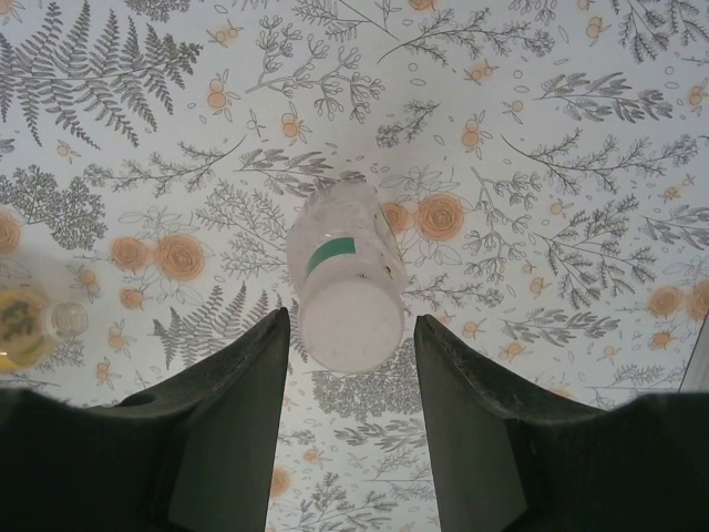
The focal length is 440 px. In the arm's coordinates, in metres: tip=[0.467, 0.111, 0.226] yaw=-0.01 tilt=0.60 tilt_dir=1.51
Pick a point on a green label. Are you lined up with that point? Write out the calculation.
Green label: pixel (340, 246)
Going straight down, the gripper lands at: (351, 311)
Error right in the picture ≈ -0.004 m
Error up in the picture ≈ 0.015 m
Picture right, in the arm's axes = (cos(yaw), sin(yaw)) = (cos(-0.01), sin(-0.01)) = (1.000, -0.010)
Picture up, in the arm's axes = (-sin(yaw), cos(yaw)) = (0.010, 1.000)
Move = error right × picture right + error up × picture up = -0.004 × (1.000, -0.010) + 0.015 × (0.010, 1.000) = (-0.004, 0.015) m
New position = tip + move = (0.467, 0.111) + (-0.004, 0.015) = (0.463, 0.126) m
Distance to move = √((-0.004)² + 0.015²) = 0.016 m
Lined up (within 0.02 m)? 0.016 < 0.02, so yes
